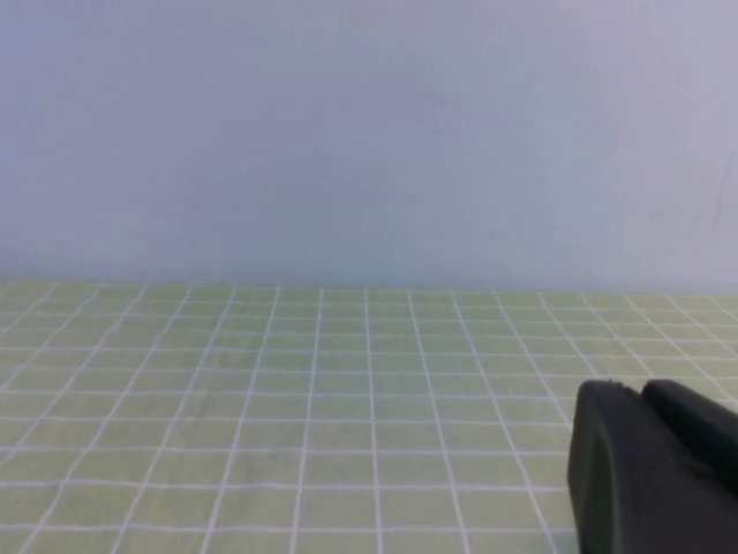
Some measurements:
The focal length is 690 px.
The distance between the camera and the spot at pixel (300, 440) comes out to 19.5 inches.
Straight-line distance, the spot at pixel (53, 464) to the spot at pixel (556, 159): 22.4 inches.
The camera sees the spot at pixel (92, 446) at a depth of 19.1 inches.
